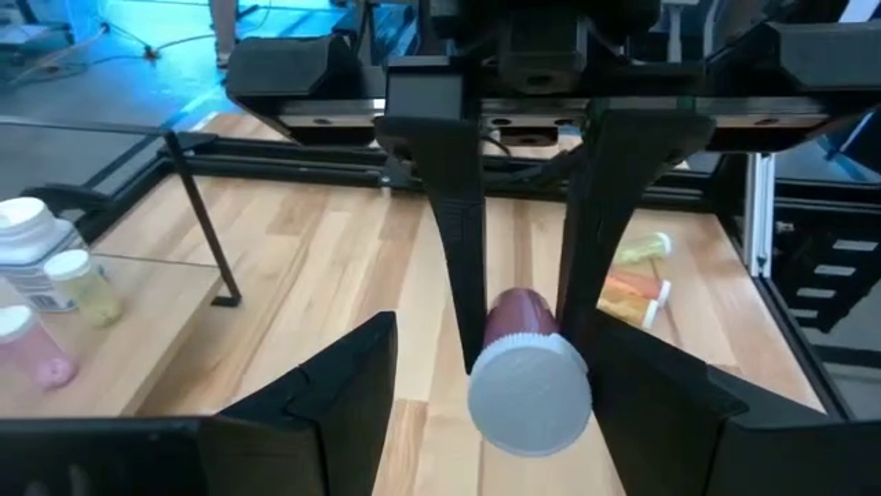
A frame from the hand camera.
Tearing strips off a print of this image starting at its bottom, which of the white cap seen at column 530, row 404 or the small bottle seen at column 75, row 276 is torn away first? The white cap.
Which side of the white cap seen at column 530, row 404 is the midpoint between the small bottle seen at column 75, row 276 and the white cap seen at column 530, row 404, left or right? Left.
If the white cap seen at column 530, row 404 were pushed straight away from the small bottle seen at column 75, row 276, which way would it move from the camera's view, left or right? Right.
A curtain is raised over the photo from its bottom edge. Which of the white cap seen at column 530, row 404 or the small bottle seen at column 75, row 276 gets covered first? The white cap.
